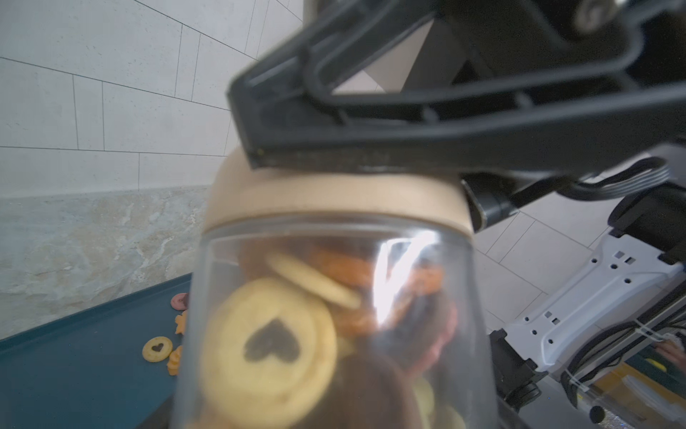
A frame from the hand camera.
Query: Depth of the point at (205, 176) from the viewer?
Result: Maybe 667 mm.
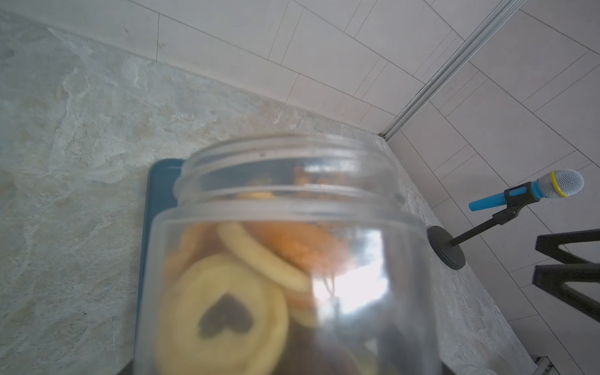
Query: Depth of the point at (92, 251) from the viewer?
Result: Maybe 207 mm.
